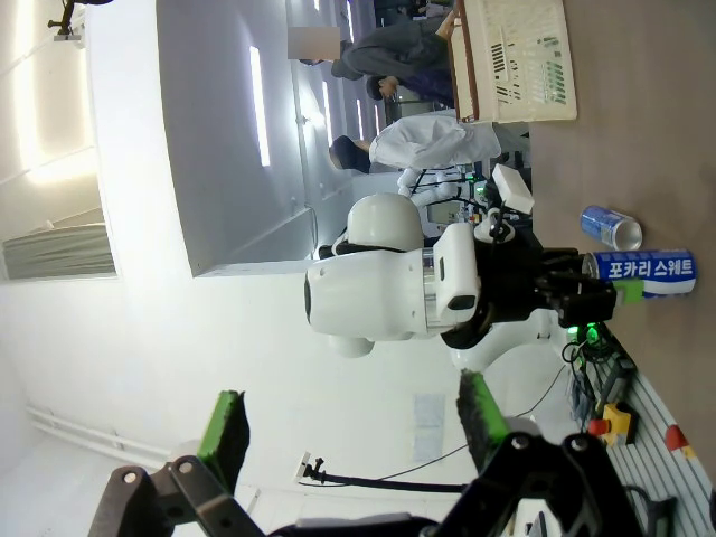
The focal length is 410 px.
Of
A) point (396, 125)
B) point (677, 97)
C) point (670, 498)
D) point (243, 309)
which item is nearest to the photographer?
point (677, 97)

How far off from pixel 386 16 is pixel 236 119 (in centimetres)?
426.7

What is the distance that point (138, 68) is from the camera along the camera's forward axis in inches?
73.42

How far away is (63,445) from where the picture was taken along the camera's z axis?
3.140 meters

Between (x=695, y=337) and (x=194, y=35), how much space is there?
286.2cm

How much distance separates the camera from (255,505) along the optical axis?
2713mm

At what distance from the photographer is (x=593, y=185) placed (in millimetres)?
617

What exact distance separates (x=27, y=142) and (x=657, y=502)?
4370 millimetres

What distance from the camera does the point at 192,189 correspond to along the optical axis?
2.262 meters

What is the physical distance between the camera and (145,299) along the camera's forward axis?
2.362 meters

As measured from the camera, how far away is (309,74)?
4301 mm

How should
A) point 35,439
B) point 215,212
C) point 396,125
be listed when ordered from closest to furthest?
point 396,125
point 215,212
point 35,439

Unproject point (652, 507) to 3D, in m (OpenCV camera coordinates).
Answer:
(0.515, 0.405, 0.481)

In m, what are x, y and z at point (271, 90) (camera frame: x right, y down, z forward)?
(-0.820, -1.752, 3.454)

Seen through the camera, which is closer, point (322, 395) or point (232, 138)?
point (322, 395)

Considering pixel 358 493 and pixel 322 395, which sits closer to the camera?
pixel 322 395

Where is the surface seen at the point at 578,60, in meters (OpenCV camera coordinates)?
(0.394, -0.384, 0.570)

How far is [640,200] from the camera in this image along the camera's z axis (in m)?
0.452

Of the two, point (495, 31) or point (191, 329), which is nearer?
point (495, 31)

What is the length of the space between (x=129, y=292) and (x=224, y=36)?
1991 millimetres

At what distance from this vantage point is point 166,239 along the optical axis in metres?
2.189

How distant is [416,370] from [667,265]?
195.1 centimetres

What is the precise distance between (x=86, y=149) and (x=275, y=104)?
5.877ft
